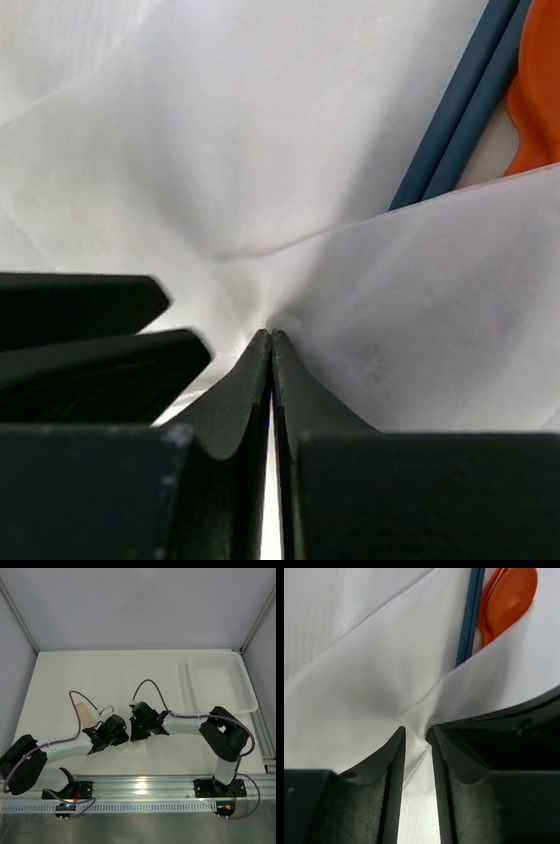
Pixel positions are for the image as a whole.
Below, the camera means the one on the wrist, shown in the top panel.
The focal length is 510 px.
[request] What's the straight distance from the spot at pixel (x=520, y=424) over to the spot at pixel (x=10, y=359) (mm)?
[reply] 116 mm
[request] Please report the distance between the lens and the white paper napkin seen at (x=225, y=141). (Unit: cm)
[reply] Estimated at 13.4 cm.
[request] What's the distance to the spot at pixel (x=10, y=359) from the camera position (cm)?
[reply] The depth is 9.5 cm.
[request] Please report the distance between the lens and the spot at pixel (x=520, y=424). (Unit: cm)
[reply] 12.3 cm from the camera.
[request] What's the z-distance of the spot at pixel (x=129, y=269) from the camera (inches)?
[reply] About 6.8 in.
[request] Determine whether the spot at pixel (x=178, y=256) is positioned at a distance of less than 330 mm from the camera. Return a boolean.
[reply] true
